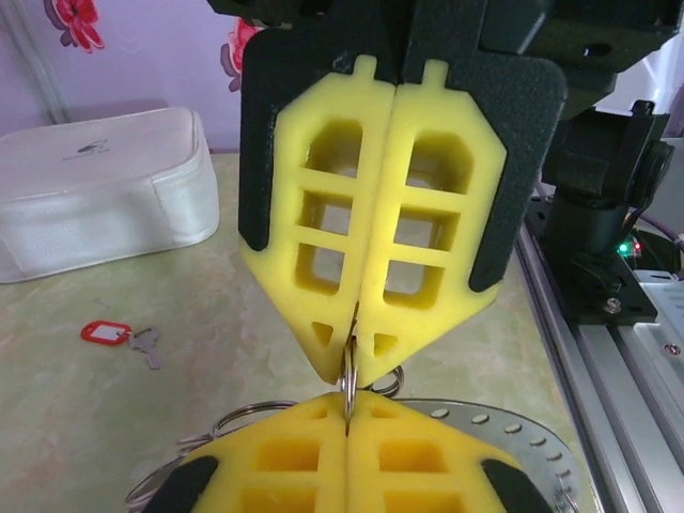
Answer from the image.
Compared with the keys at [148, 345], the jaws are further to the right in the image.
In image terms, to be aligned with the gripper, the red tag at [106, 331] must travel to the right.
